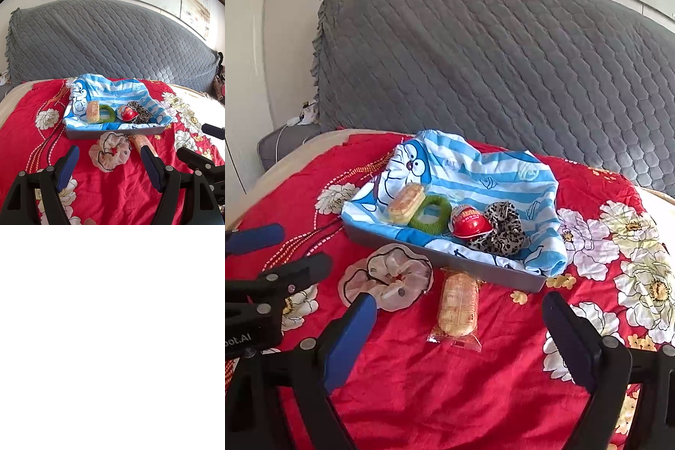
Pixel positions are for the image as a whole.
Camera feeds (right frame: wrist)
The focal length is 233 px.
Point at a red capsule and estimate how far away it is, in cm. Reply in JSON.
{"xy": [471, 223], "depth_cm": 31.4}
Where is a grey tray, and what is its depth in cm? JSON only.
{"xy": [500, 274], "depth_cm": 27.9}
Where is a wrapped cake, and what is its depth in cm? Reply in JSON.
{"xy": [406, 203], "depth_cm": 34.1}
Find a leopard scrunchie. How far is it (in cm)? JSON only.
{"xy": [502, 226], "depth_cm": 34.2}
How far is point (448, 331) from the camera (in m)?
0.22
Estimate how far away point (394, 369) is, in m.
0.21
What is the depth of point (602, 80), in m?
0.45
